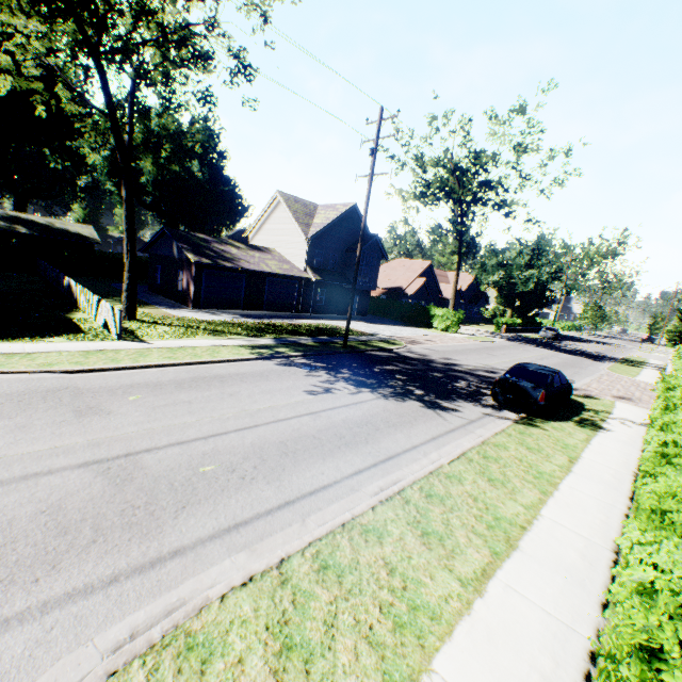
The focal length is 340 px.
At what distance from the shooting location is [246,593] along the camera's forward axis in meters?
3.92

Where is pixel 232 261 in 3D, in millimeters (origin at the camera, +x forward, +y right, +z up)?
(26312, -8346, 6126)

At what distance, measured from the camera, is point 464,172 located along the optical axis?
3070 cm

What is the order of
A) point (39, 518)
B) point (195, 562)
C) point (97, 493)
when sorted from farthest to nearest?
point (97, 493) > point (39, 518) > point (195, 562)

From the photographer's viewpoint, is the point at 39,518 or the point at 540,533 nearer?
the point at 39,518

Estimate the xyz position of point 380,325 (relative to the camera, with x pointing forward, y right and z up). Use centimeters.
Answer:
(3272, 383, 148)

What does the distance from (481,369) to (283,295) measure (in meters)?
18.5

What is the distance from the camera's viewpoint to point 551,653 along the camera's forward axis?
3768mm

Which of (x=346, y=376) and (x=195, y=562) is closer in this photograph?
(x=195, y=562)

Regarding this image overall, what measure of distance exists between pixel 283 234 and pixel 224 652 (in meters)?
33.6

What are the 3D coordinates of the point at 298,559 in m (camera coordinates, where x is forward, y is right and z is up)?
(4.48, -0.55, -2.88)

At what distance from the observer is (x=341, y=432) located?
28.4 feet

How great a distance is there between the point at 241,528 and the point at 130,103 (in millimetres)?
20601

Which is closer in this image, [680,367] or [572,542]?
[572,542]

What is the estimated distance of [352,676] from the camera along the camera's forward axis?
3258mm

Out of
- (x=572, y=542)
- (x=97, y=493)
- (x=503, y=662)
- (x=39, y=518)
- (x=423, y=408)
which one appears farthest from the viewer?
(x=423, y=408)

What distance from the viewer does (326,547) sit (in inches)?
188

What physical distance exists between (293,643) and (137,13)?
1956 centimetres

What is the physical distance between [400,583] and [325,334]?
1846 centimetres

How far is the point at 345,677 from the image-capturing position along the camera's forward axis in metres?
3.24

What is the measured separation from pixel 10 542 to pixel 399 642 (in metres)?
4.78

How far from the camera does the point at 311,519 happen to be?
17.8 ft

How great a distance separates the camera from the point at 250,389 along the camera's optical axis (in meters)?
10.6
